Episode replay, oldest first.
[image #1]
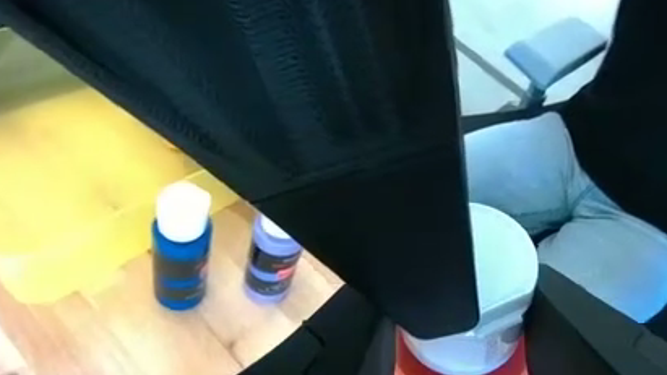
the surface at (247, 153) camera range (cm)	6.4
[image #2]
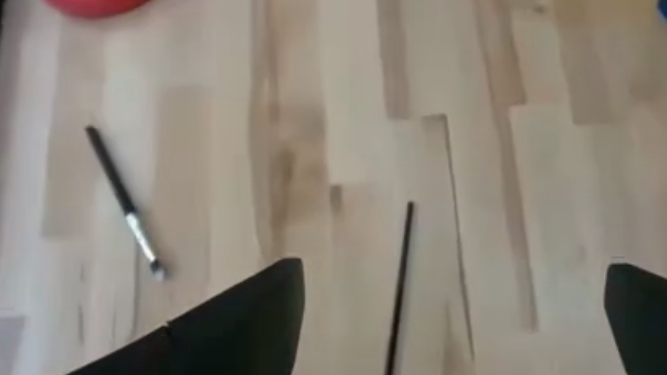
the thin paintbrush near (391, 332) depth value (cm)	34.0
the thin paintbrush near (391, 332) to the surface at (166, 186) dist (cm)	19.7
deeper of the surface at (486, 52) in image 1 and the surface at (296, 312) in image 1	surface at (486, 52) in image 1
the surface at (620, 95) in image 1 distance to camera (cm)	78.2
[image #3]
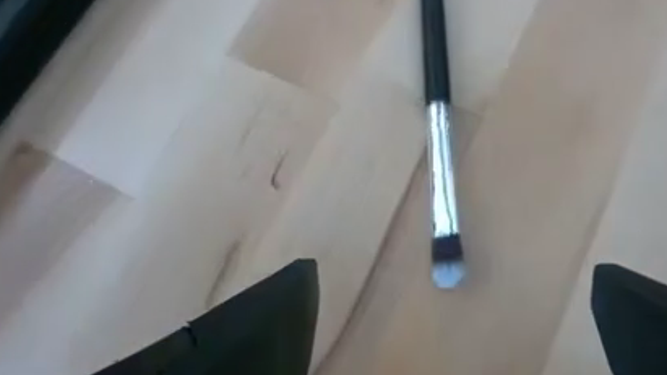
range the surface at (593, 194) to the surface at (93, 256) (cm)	14.9
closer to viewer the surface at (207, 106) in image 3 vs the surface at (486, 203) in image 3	surface at (486, 203) in image 3
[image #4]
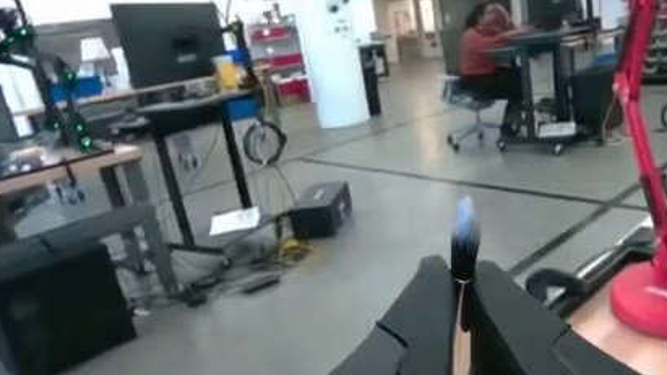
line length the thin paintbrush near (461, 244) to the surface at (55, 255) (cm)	262.0
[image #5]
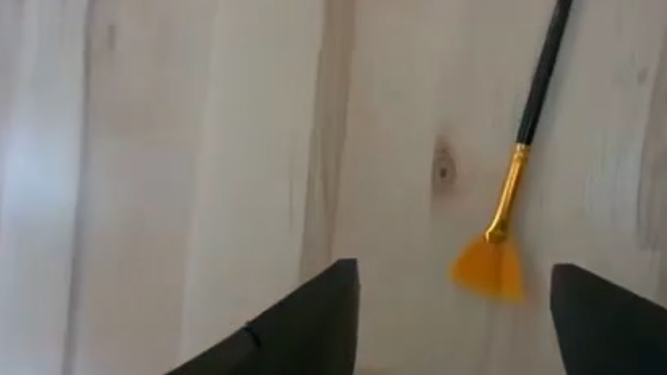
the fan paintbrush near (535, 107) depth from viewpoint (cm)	16.2
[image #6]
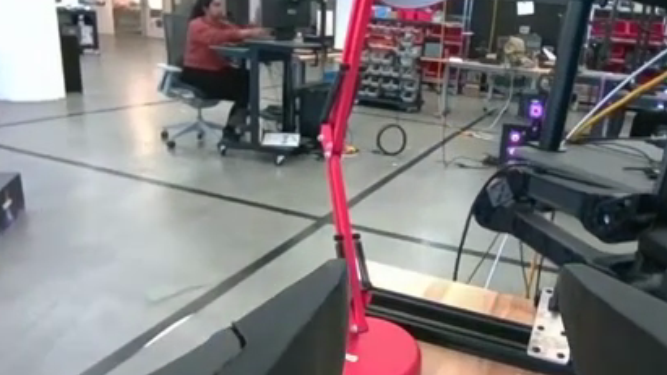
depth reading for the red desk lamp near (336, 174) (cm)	65.9
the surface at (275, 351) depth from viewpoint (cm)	7.0
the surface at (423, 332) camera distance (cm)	67.6
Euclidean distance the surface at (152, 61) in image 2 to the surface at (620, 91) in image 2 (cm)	35.5
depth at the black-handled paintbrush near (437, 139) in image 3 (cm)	15.6
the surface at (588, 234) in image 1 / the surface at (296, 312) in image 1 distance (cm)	62.0
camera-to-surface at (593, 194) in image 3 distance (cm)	14.7
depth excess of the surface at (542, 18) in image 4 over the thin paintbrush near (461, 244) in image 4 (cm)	373.0
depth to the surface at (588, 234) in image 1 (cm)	81.8
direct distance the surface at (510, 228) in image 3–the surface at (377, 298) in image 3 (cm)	4.3
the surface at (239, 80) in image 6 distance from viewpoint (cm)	421.8
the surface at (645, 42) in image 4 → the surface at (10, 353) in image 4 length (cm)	260.4
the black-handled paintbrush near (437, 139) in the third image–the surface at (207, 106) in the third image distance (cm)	7.5
